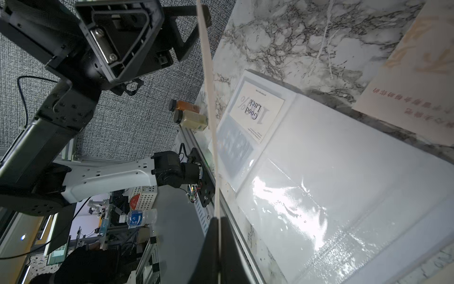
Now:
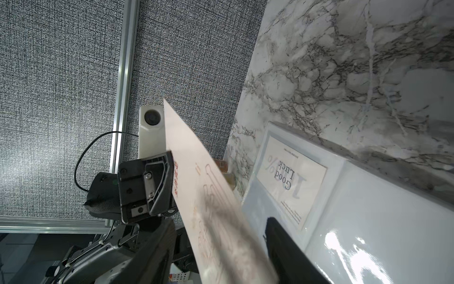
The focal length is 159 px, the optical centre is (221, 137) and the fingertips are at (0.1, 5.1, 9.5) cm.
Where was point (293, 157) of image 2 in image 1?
[262, 95]
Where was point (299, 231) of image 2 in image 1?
[258, 144]
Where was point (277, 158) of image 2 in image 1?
[249, 97]
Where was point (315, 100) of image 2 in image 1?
[285, 53]
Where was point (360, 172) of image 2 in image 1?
[304, 100]
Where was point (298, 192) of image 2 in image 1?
[262, 119]
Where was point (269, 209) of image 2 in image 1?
[237, 135]
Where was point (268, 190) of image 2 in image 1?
[237, 122]
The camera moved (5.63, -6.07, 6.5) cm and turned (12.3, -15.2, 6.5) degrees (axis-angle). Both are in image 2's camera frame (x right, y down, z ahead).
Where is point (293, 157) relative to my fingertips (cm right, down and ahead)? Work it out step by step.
Same point in image 1: (262, 95)
Lens distortion: small, but non-square pixels can throw off triangulation
Depth ~ 27.5 cm
Right of the camera ~ 12.6 cm
Down from the camera ~ 3.1 cm
From the fingertips = (right, down, depth) - fingertips = (12.6, 3.1, 27.5) - (0.1, 5.1, 9.5) = (12.5, -2.0, 18.0) cm
Would the fingertips close on that exact spot? no
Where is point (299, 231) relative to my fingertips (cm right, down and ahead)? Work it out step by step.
Same point in image 1: (258, 144)
Lens distortion: small, but non-square pixels can throw off triangulation
Depth ~ 23.2 cm
Right of the camera ~ 11.5 cm
Down from the camera ~ 12.8 cm
From the fingertips = (right, down, depth) - fingertips = (11.5, 12.8, 23.2) - (0.1, 5.1, 9.5) = (11.4, 7.7, 13.7) cm
Would the fingertips close on that exact spot? no
